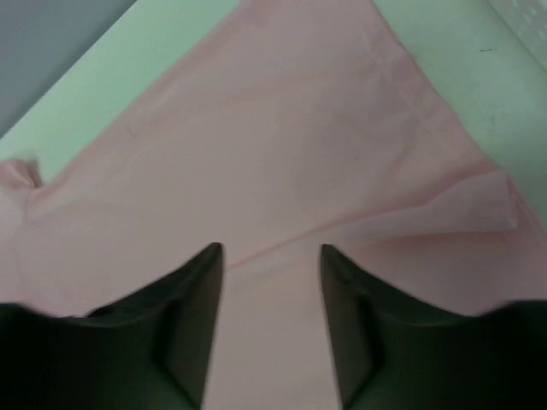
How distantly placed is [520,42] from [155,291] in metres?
0.26

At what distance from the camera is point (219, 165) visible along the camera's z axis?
0.29 meters

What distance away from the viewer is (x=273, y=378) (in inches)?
10.37

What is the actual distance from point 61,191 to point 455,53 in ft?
1.26

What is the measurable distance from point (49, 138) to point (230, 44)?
9.28 inches

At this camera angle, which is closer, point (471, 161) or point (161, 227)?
point (471, 161)

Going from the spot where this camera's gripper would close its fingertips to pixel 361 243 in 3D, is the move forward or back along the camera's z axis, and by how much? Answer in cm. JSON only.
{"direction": "forward", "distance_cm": 9.3}

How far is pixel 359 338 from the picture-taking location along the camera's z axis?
7.8 centimetres

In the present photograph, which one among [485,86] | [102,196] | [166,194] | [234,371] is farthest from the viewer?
[102,196]

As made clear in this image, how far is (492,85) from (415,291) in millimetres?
144

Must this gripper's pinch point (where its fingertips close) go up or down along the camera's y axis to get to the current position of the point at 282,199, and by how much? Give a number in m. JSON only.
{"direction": "up", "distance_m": 0.022}

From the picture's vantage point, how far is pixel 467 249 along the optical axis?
0.713 feet

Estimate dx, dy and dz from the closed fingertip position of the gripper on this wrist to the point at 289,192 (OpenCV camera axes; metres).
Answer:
(0.017, -0.028, 0.115)

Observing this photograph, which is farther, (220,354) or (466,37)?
(220,354)

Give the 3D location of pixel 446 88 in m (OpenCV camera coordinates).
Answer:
(0.119, -0.078, 0.226)

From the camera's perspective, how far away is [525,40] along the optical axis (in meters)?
0.21

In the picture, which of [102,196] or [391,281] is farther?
[102,196]

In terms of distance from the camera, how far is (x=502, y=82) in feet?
0.70

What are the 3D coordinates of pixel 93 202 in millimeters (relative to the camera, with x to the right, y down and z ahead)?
(-181, -2, 340)

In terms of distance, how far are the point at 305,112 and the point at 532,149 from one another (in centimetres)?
15.1

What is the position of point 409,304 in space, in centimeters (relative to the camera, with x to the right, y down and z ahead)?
(3.2, 2.4, 7.8)

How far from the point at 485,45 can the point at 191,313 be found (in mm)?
245

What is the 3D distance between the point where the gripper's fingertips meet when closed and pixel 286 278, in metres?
0.12

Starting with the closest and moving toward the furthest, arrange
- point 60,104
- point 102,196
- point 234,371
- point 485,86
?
1. point 485,86
2. point 234,371
3. point 102,196
4. point 60,104

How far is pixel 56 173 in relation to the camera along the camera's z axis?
36.2 centimetres

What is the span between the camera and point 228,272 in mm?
281

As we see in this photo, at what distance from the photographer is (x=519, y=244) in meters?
0.21
